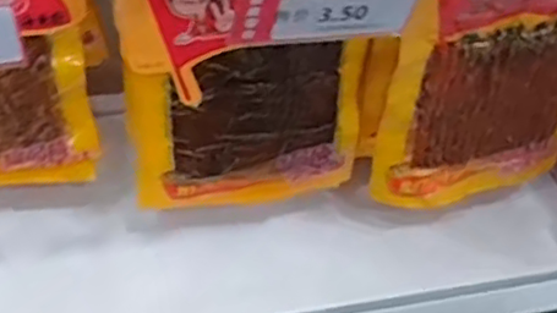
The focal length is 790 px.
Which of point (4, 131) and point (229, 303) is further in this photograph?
point (229, 303)

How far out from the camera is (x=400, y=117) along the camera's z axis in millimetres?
607

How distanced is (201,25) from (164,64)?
0.129 feet

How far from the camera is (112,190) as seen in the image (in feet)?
2.355

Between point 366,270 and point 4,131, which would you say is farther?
point 366,270

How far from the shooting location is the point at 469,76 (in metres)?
0.589

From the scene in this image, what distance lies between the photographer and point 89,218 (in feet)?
2.245

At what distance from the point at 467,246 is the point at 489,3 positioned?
0.261m

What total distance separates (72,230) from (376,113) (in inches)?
10.71

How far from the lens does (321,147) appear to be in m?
0.632

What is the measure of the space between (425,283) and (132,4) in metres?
0.373

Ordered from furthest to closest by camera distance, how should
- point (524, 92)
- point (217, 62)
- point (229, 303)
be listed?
1. point (229, 303)
2. point (524, 92)
3. point (217, 62)

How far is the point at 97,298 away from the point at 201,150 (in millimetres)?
154

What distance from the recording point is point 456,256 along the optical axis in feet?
2.354

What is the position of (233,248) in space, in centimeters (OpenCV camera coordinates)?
(-4.0, 8.1, 69.4)

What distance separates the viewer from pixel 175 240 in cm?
68.2

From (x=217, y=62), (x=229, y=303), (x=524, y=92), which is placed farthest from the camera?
(x=229, y=303)

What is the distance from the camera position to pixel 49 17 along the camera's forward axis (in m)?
0.529

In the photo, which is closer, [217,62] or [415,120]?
[217,62]

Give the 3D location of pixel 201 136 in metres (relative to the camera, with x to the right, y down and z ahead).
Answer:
(-0.058, -0.015, 0.589)

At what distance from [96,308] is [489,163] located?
1.125 ft

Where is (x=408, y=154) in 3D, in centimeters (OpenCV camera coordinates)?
(10.2, -0.2, 63.7)

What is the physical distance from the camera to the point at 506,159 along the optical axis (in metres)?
0.670
